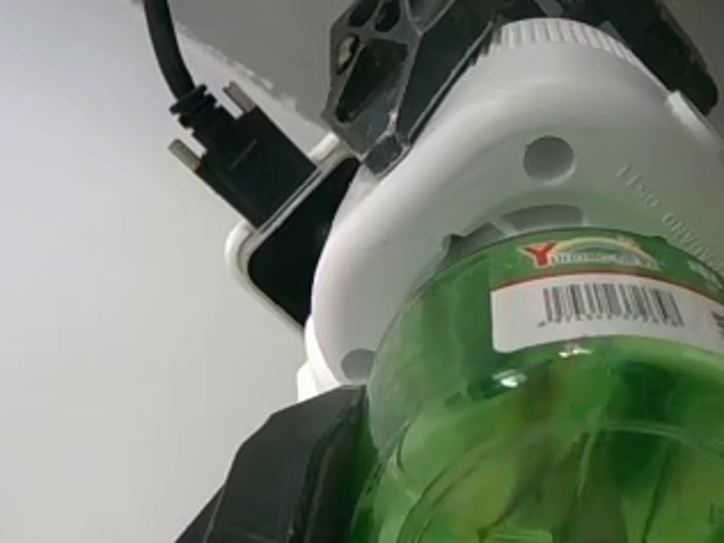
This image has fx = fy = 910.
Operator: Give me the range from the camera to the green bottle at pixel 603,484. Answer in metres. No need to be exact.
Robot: 0.07 metres
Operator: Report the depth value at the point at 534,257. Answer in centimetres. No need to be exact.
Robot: 9 centimetres
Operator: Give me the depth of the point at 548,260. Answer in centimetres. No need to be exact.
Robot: 8 centimetres
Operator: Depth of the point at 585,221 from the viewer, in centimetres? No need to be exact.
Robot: 11 centimetres
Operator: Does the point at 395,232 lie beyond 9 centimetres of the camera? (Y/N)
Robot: Y
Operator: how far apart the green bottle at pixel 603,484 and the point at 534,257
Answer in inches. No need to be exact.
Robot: 1 inch
